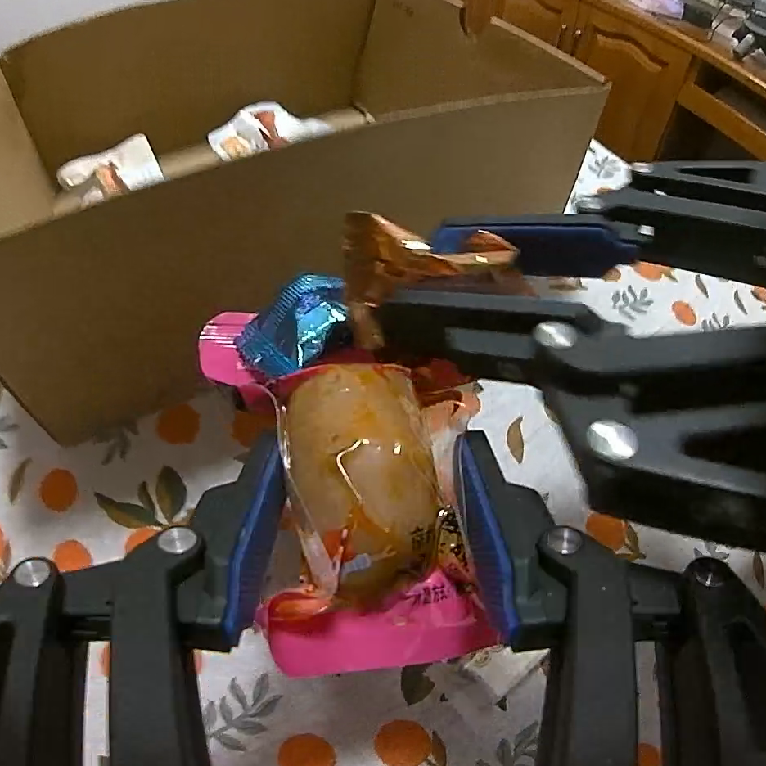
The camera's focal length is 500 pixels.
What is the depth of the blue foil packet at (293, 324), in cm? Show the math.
Real span: about 3.2 cm
Opposite edges: (239, 352), (343, 300)
Span in pixels = sqrt((343 - 239)^2 + (352 - 300)^2) = 116 px
Depth = focal length * real span / span in pixels = 500 * 3.2 / 116 = 13.8 cm
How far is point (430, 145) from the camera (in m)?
0.19
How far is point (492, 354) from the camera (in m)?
0.11
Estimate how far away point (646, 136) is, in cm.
121.1
